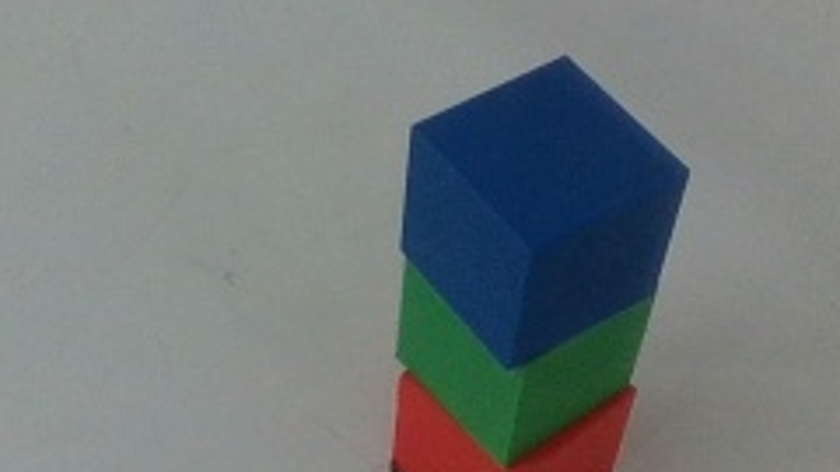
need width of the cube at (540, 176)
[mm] 68 millimeters wide.
